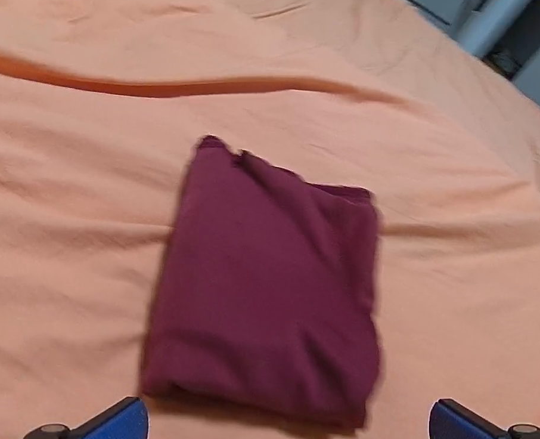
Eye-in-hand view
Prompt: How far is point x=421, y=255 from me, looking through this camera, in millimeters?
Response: Close to 515 millimeters.

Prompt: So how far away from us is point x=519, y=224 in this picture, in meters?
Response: Roughly 0.618 meters.

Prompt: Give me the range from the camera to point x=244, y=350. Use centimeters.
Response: Roughly 31.4 centimeters from the viewpoint.

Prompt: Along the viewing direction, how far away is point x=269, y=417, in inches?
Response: 13.1 inches from the camera.

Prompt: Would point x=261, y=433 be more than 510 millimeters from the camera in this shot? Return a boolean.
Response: false

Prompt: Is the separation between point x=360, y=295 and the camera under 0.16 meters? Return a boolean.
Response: false

